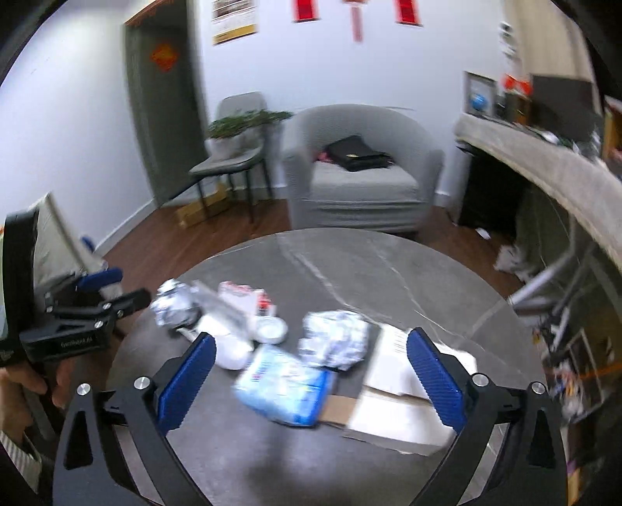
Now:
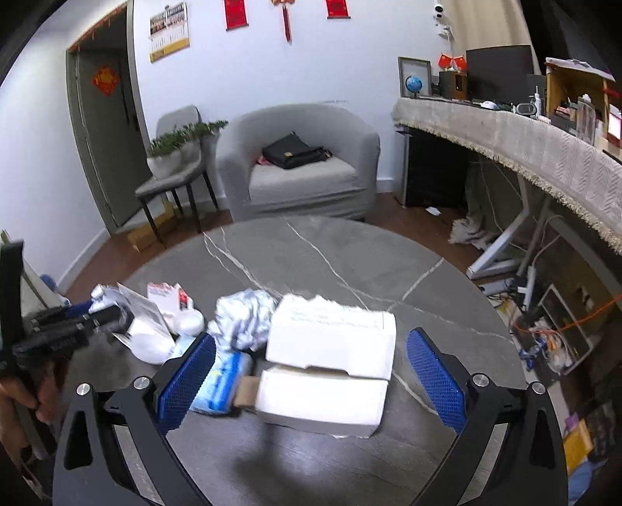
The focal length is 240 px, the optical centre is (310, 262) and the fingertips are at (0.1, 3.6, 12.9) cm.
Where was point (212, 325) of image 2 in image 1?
[304, 341]
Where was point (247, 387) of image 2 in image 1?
[337, 405]
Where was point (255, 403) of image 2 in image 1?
[347, 421]
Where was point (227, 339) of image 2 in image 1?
[319, 357]
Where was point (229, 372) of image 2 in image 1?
[319, 388]
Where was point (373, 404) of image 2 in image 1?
[440, 428]
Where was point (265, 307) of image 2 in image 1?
[359, 331]
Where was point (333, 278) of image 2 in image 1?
[413, 305]
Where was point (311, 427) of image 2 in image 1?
[382, 443]
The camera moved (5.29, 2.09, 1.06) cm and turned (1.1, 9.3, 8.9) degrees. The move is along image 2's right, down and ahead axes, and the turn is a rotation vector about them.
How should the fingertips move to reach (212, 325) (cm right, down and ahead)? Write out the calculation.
Same point in image 1: (304, 341)
Lens distortion: too large to triangulate
Depth ≈ 17.3 cm
Right of the camera ≈ -7.8 cm
Down from the camera ≈ 5.0 cm
Offset = (right, down, depth) − fingertips = (-7.8, 5.0, 17.3) − (0.1, 3.6, 12.9) = (-7.9, 1.4, 4.4) cm
Between the fingers? no
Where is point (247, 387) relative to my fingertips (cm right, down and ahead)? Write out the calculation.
Same point in image 1: (337, 405)
Lens distortion: too large to triangulate
Depth ≈ 13.7 cm
Right of the camera ≈ -4.2 cm
Down from the camera ≈ 8.1 cm
Offset = (right, down, depth) − fingertips = (-4.2, 8.1, 13.7) − (0.1, 3.6, 12.9) = (-4.3, 4.5, 0.8) cm
Between the fingers? no
